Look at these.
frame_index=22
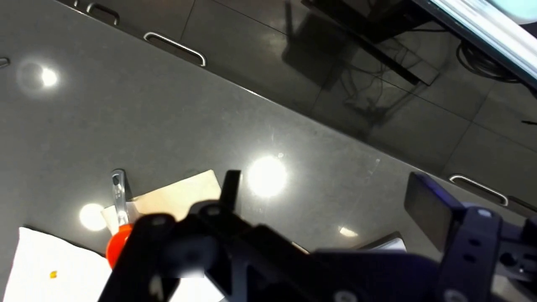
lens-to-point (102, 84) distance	377mm
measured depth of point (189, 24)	1190mm
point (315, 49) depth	1207mm
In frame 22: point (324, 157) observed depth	380mm
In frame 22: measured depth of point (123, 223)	387mm
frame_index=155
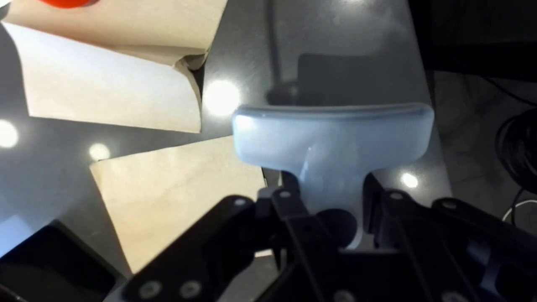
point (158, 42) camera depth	260mm
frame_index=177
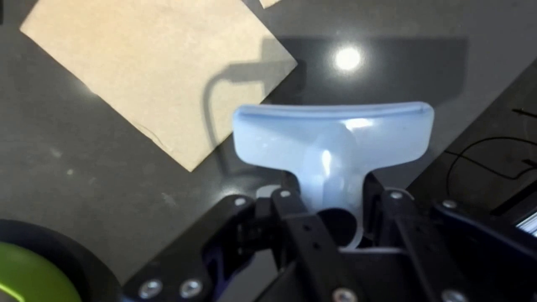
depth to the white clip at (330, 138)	133mm
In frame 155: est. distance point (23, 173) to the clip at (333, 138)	331mm
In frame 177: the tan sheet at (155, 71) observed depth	246mm
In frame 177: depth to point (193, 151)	271mm
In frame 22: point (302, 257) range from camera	86mm
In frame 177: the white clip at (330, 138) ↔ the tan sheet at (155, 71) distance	173mm
